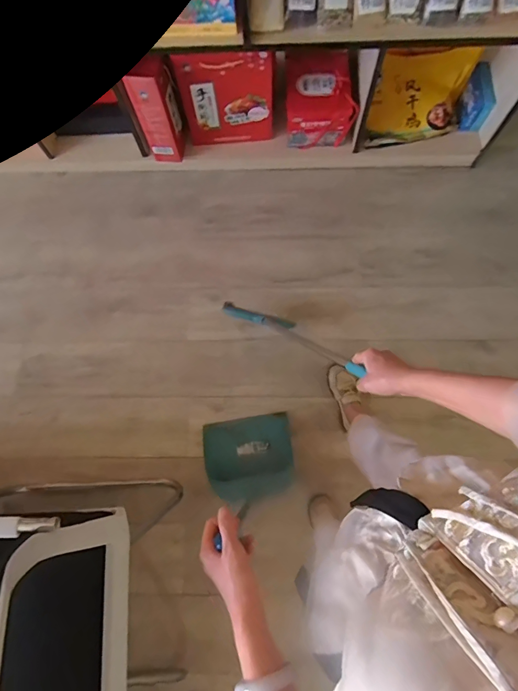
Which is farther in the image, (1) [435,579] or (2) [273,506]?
(2) [273,506]

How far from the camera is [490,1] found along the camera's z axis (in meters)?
1.09

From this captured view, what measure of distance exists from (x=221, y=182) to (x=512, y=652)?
5.417 ft

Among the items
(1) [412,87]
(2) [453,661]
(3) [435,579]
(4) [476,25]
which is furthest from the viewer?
(1) [412,87]

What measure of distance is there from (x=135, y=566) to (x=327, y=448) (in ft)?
2.31

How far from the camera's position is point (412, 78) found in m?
1.54

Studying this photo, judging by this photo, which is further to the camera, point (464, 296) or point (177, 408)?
point (464, 296)

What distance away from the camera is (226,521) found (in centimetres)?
50.2

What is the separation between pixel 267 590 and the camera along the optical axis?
1084 mm

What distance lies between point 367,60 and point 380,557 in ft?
4.95

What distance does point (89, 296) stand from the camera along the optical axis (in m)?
1.42

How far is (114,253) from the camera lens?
144.7cm

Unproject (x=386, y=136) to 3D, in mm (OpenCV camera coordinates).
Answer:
(508, -830, 1556)

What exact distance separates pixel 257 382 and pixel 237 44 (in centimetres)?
104.6

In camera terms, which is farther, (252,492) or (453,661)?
(252,492)

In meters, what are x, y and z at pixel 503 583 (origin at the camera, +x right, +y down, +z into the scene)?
(0.139, 0.136, 0.223)

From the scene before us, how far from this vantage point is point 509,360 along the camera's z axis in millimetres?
1576

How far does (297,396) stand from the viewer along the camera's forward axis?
1.35m

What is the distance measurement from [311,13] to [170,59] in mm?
456

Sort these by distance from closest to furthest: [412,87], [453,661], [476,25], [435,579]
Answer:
[453,661]
[435,579]
[476,25]
[412,87]

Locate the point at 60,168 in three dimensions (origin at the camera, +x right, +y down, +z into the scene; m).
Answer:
(-0.813, -0.723, 1.603)

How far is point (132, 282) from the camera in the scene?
1.46 m

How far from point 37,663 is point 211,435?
2.223ft
